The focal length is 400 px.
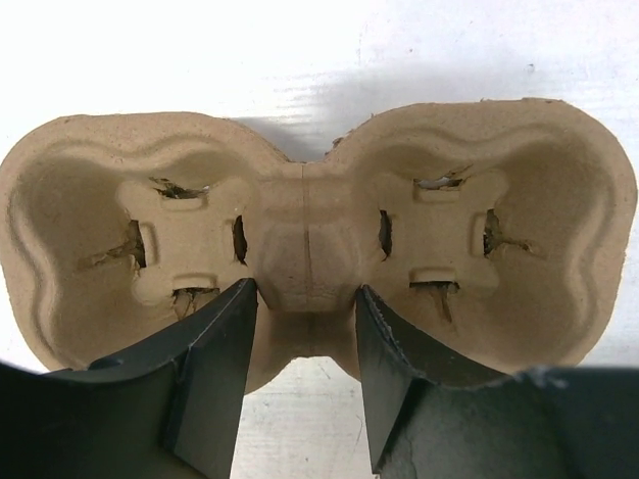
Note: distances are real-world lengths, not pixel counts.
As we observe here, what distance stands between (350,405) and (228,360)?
15.0 centimetres

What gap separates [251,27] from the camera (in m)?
0.18

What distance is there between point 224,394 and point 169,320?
88 millimetres

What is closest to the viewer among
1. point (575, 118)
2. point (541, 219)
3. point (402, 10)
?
point (575, 118)

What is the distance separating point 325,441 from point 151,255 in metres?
0.15

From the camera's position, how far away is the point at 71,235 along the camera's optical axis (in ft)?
0.49

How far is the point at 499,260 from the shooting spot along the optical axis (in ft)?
0.56

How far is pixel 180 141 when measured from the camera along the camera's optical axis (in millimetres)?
130

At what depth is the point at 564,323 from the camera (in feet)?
0.48

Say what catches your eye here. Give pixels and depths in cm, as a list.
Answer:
- pulp tray (86,199): 15.6 cm

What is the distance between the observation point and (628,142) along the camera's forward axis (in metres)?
0.19

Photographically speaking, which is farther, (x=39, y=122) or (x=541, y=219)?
(x=39, y=122)

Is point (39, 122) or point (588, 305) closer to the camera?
point (588, 305)

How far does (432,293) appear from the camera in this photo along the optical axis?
0.18 metres

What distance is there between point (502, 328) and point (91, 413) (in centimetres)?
15.5

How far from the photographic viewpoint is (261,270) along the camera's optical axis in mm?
141

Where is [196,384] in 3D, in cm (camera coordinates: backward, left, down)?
(-7.6, 2.3, 2.8)

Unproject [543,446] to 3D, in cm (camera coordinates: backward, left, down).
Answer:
(-3.0, -1.7, 1.6)
